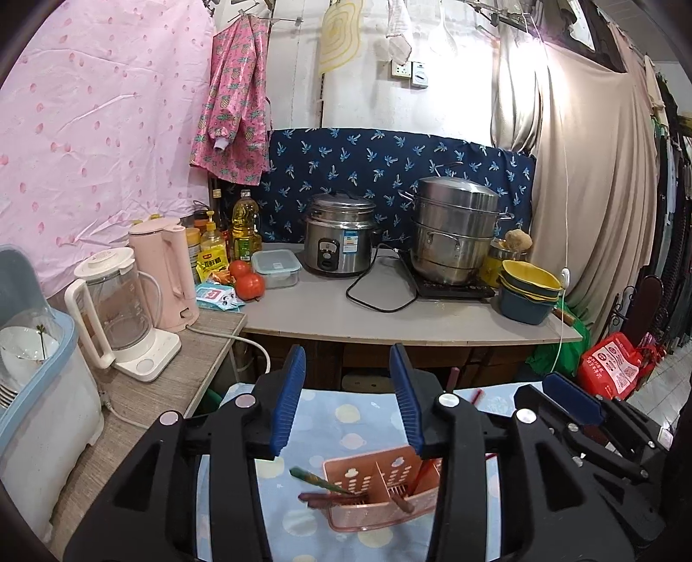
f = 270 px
What's the difference between how far point (353, 127) is and how far point (264, 300) is from the camera? I need it in centimetres. Return JSON.
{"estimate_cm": 29.2}

Need to know how much deeper point (418, 144) is than point (549, 322). I need it in centimetres. Return JSON.
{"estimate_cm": 23.7}

What distance separates point (496, 88) from the camera? I need it in centimetres. Return JSON.
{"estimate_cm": 85.9}

Given point (554, 353) and point (357, 340), return the one farther from the camera. Return JSON.
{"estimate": "point (554, 353)"}

